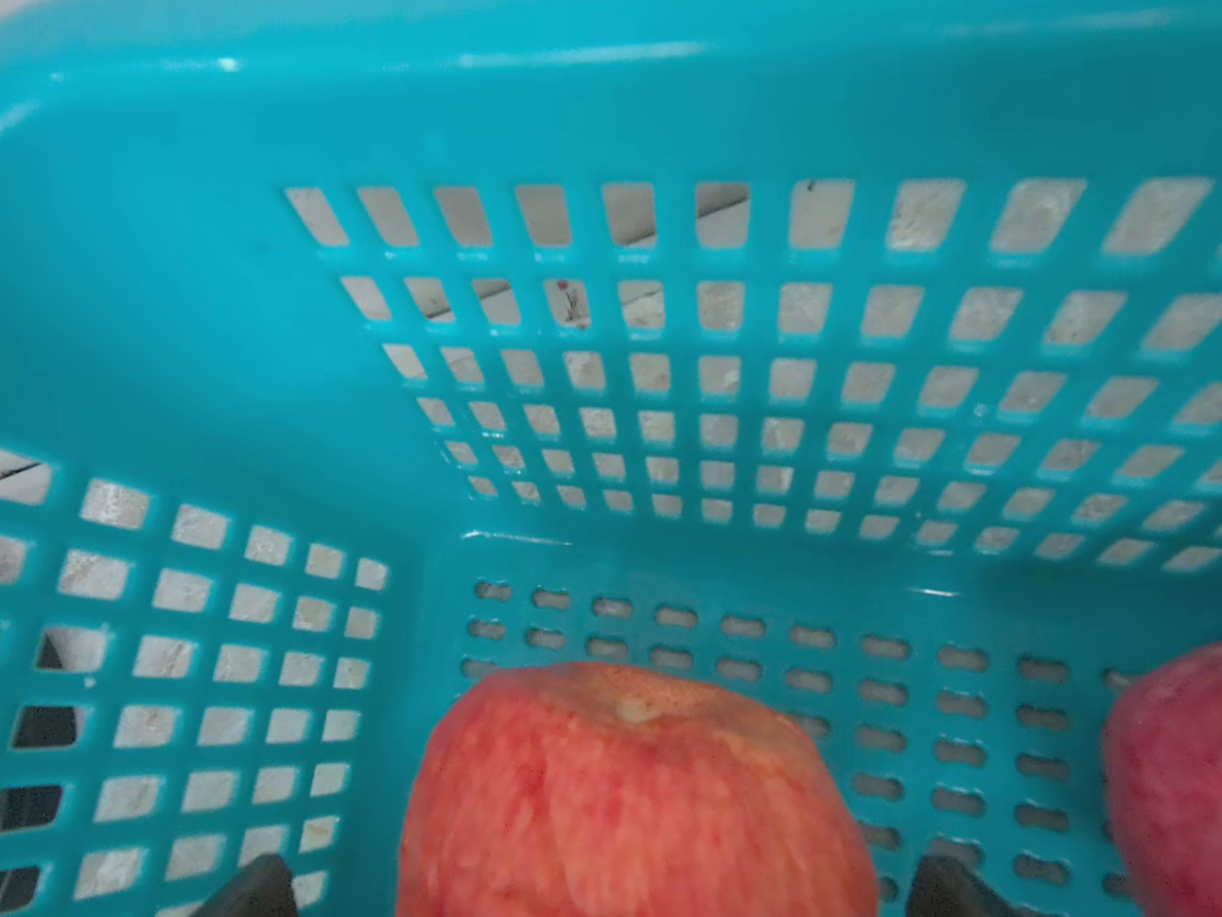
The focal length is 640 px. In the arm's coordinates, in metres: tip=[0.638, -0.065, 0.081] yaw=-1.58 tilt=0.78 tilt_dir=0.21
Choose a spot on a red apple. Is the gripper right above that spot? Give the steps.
Red apple: at (634, 854)
Spot straight below the gripper: (607, 874)
Error right in the picture ≈ 0.008 m
Error up in the picture ≈ 0.006 m
Picture right, in the arm's axes = (cos(yaw), sin(yaw)) = (cos(-1.58), sin(-1.58)) = (-0.009, -1.000)
Picture up, in the arm's axes = (-sin(yaw), cos(yaw)) = (1.000, -0.009)
Move = error right × picture right + error up × picture up = 0.008 × (-0.009, -1.000) + 0.006 × (1.000, -0.009) = (0.006, -0.008) m
New position = tip + move = (0.638, -0.065) + (0.006, -0.008) = (0.644, -0.073) m
Distance to move = √(0.006² + (-0.008)²) = 0.010 m
Lined up (within 0.02 m)? 0.010 < 0.02, so yes
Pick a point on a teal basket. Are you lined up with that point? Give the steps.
Teal basket: at (163, 262)
Spot straight below the gripper: (607, 874)
Error right in the picture ≈ -0.057 m
Error up in the picture ≈ 0.077 m
Picture right, in the arm's axes = (cos(yaw), sin(yaw)) = (cos(-1.58), sin(-1.58)) = (-0.009, -1.000)
Picture up, in the arm's axes = (-sin(yaw), cos(yaw)) = (1.000, -0.009)
Move = error right × picture right + error up × picture up = -0.057 × (-0.009, -1.000) + 0.077 × (1.000, -0.009) = (0.078, 0.056) m
New position = tip + move = (0.638, -0.065) + (0.078, 0.056) = (0.716, -0.009) m
Distance to move = √(0.078² + 0.056²) = 0.096 m
Lined up (within 0.02 m)? 0.096 ≥ 0.02, so no
